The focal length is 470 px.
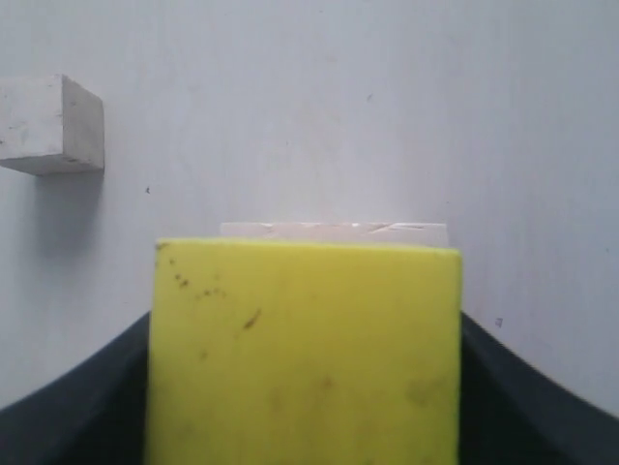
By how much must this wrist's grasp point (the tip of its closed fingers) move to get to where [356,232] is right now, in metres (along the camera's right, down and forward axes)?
(0.015, -0.024, 0.048)

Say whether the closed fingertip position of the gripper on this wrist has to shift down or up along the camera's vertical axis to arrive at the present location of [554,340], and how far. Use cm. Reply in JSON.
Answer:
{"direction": "down", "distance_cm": 3.0}

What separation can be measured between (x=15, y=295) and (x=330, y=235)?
18.7 centimetres

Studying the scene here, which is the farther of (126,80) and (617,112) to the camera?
(126,80)

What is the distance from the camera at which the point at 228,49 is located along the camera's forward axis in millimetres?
259

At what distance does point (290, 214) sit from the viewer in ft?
0.810

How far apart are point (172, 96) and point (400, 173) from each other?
5.09 inches

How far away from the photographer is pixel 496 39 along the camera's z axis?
24.8 cm

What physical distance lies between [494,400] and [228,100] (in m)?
0.213

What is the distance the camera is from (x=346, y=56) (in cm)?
25.4

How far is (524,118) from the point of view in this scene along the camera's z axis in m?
0.242

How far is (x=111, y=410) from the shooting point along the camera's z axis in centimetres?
7.2

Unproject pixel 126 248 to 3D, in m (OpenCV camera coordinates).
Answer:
(-0.096, 0.020, 0.252)

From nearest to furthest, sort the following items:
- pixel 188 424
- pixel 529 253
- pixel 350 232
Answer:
pixel 188 424 → pixel 350 232 → pixel 529 253

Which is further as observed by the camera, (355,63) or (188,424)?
(355,63)

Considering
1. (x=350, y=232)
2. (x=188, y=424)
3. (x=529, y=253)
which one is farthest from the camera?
(x=529, y=253)

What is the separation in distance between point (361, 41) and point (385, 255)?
0.196 metres

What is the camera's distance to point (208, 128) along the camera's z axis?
256 millimetres

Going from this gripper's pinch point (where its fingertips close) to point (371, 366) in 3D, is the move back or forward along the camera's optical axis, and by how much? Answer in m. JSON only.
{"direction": "back", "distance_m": 0.039}

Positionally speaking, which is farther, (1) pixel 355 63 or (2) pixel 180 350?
(1) pixel 355 63

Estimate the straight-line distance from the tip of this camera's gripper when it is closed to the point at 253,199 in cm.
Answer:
13.9

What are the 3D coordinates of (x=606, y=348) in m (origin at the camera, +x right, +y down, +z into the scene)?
(0.142, 0.065, 0.228)

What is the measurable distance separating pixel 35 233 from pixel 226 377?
220 mm

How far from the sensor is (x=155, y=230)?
0.826ft

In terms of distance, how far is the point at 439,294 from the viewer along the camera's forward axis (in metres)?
0.085

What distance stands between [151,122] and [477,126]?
172 mm

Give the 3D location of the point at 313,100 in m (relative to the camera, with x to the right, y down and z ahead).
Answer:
(0.003, -0.059, 0.253)
